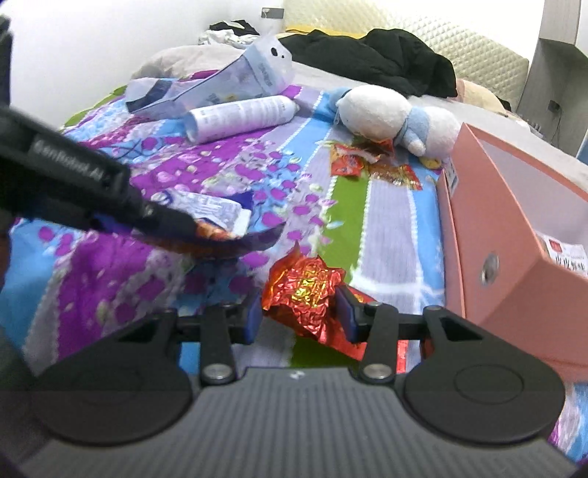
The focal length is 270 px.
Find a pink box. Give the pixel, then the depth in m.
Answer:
(515, 235), 0.140 m

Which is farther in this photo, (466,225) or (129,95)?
(129,95)

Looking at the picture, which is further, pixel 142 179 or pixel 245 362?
pixel 142 179

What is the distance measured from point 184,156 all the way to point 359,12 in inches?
69.64

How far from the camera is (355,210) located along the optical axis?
31.3cm

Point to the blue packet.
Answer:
(214, 219)

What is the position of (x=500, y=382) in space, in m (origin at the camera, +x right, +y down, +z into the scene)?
(0.046, 0.035, 0.042)

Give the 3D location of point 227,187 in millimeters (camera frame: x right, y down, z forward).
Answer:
(-82, -47, 306)

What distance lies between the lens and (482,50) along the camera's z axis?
124.4 centimetres

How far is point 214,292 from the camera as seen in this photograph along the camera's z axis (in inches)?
7.78

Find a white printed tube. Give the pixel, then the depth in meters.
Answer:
(242, 117), 0.415 meters

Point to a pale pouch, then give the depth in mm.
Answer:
(228, 85), 391 mm

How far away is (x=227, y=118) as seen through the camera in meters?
0.396

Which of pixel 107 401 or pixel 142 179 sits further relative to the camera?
pixel 142 179

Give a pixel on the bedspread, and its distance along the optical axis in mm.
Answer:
[183, 165], 325 mm

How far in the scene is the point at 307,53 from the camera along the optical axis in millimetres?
679

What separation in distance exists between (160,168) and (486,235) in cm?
35.4

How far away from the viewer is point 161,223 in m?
0.121

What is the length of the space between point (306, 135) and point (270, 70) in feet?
0.459

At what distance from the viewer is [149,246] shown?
0.218 metres

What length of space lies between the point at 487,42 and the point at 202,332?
216.4cm

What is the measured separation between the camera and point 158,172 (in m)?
0.296

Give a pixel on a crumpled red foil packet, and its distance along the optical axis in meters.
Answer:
(304, 290), 0.135 meters
